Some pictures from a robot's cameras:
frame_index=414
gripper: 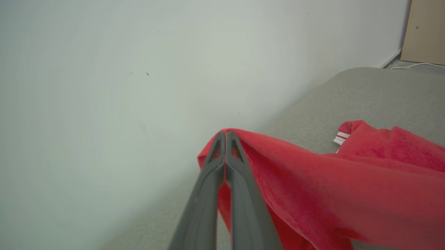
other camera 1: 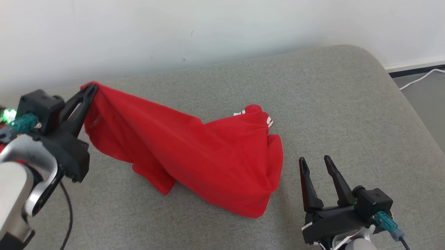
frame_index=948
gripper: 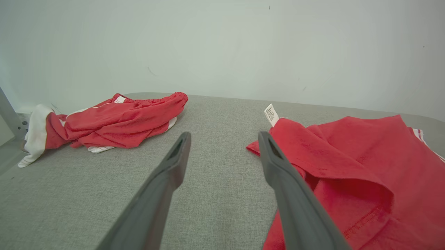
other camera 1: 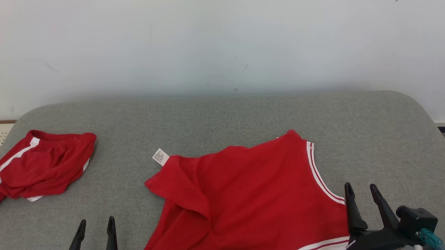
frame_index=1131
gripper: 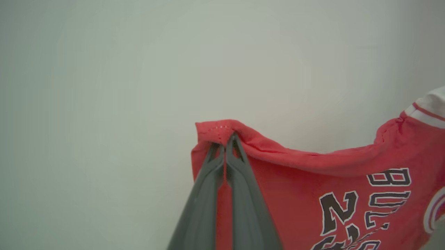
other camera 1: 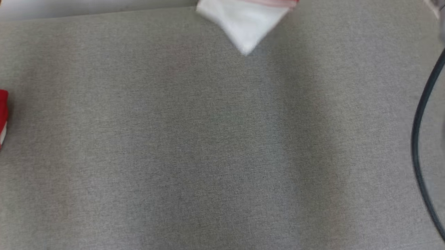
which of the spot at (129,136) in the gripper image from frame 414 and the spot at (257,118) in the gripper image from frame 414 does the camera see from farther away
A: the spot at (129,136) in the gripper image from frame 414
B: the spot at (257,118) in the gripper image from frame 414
B
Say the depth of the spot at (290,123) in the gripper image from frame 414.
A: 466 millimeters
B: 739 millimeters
A
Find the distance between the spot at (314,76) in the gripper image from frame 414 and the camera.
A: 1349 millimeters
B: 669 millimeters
B
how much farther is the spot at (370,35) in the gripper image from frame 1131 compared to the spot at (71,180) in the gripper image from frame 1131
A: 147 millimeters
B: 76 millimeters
A
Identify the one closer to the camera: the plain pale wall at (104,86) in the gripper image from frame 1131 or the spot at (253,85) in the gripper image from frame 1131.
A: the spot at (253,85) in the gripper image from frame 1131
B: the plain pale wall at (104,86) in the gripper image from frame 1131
B
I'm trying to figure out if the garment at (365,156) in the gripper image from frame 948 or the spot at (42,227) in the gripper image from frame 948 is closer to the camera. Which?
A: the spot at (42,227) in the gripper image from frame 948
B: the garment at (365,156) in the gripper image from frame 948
A
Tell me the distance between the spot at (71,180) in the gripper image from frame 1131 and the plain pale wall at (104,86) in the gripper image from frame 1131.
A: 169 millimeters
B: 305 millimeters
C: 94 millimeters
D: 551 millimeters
A
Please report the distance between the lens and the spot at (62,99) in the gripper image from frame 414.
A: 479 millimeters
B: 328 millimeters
B
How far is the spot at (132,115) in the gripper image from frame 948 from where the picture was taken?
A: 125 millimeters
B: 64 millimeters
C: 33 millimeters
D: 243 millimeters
D
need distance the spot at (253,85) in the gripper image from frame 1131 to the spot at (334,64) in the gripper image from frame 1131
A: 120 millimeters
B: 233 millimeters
B
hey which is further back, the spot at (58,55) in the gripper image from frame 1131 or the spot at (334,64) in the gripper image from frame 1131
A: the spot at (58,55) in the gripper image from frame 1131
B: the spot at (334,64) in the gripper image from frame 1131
B
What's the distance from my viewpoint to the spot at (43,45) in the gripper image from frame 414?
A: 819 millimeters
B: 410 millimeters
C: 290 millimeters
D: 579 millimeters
C
